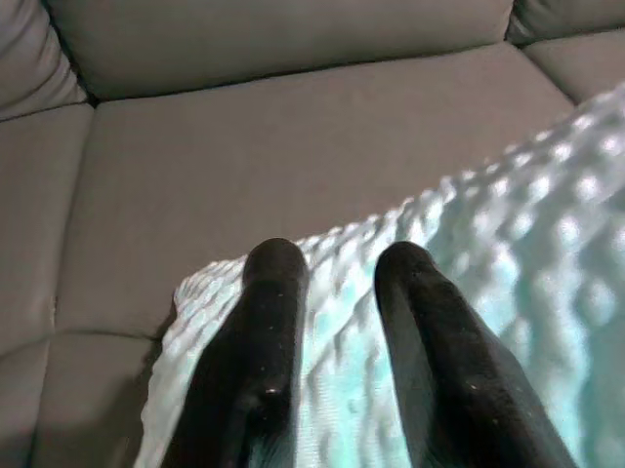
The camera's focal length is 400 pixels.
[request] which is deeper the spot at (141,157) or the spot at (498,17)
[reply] spot at (498,17)
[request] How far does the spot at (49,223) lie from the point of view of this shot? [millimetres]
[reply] 382
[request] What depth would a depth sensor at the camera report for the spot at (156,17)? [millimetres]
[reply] 416
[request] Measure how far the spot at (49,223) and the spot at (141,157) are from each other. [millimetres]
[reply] 111
